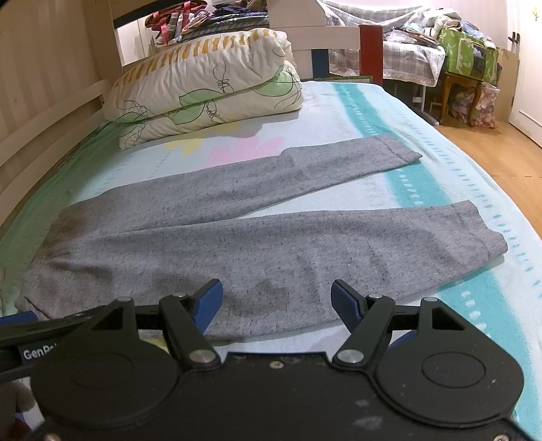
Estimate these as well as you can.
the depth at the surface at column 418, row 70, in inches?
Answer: 46.2 inches.
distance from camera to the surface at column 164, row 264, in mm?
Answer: 346 millimeters.
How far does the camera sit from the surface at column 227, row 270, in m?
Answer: 0.337 meters.
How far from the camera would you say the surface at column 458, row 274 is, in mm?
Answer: 271 millimeters.
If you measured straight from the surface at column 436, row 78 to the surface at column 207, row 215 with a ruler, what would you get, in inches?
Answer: 64.7 inches.
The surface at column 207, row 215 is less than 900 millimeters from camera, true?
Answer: Yes.
